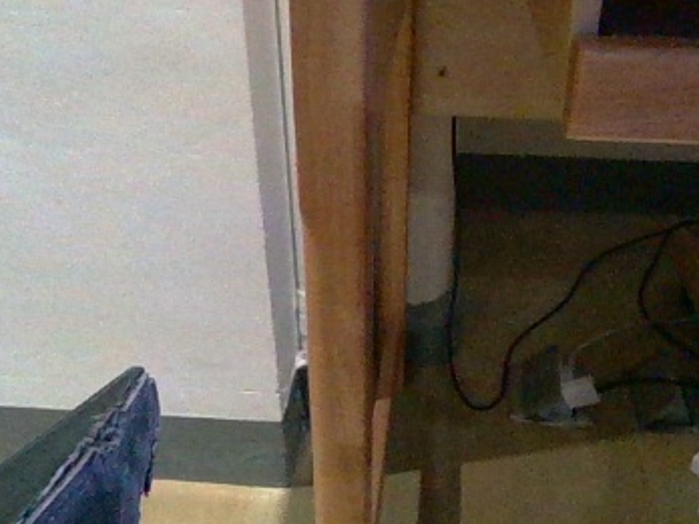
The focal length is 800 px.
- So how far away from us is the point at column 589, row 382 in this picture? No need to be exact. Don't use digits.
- One hundred seven centimetres.
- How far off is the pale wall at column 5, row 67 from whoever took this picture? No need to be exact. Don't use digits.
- Seventy-two centimetres.
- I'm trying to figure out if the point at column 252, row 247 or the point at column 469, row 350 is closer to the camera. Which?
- The point at column 252, row 247.
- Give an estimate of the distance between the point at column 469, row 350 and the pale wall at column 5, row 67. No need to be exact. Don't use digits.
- Seventy-two centimetres.
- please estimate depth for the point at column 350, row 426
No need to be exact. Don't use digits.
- Fifty-three centimetres.
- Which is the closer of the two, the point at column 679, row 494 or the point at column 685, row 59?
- The point at column 685, row 59.
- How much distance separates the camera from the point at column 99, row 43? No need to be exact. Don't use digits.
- Seventy centimetres.
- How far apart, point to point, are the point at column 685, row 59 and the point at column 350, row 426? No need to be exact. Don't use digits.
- Thirty-one centimetres.
